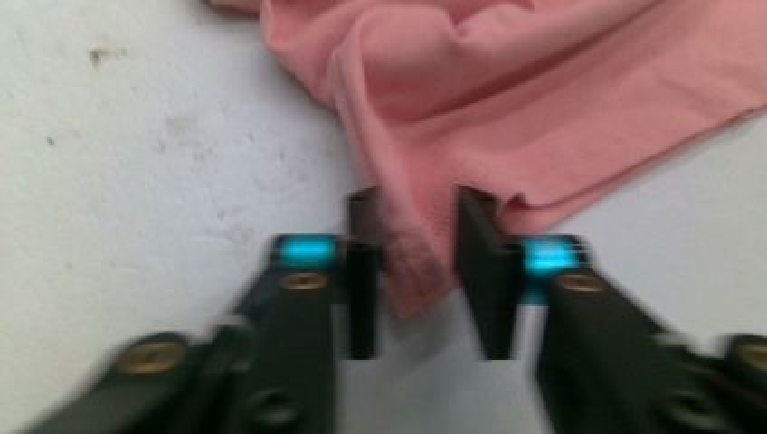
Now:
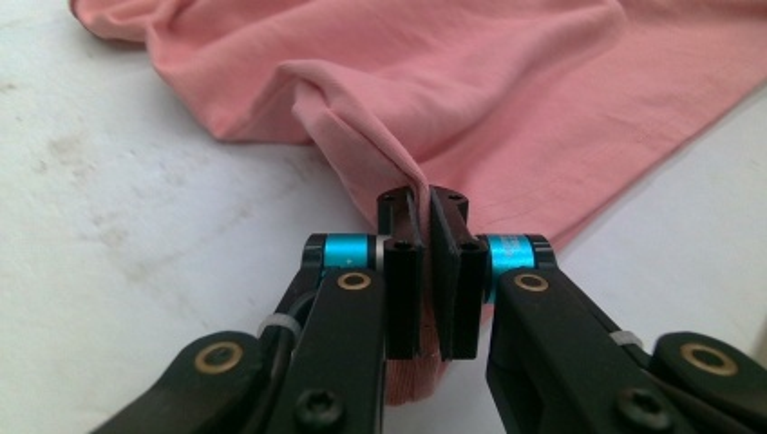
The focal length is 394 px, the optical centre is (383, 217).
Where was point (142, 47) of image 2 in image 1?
[254, 18]
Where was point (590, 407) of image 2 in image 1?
on the gripper
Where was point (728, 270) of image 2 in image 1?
out of view
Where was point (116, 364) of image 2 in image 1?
hidden
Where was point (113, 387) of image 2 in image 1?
hidden
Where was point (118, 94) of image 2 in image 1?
[231, 69]
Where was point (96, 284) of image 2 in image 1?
[225, 286]
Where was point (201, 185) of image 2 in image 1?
[325, 182]
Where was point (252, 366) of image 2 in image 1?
on the gripper
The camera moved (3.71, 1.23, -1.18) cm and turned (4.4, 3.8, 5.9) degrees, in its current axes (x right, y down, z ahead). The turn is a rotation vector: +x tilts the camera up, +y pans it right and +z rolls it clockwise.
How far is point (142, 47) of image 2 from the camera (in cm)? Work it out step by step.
Same point in image 1: (254, 18)
Lens distortion: small
With the camera's turn undone = (254, 18) rotated by (-4.4, -3.8, -5.9) degrees = (211, 65)
Shift in x = 211 - 142 = 69 px
Pixels from centre = 211 - 383 = -172 px
Depth = (focal length * move right - pixels from centre * move ahead) / shift = (394 * 3.71 - (-172) * (-1.18)) / 69 = (1461.74 - 202.96) / 69 = 1258.78 / 69 = 18.2 cm
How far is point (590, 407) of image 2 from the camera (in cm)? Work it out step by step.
Same point in image 1: it moves with the camera, so can't triangulate
Depth by eye ≈ 4.7 cm
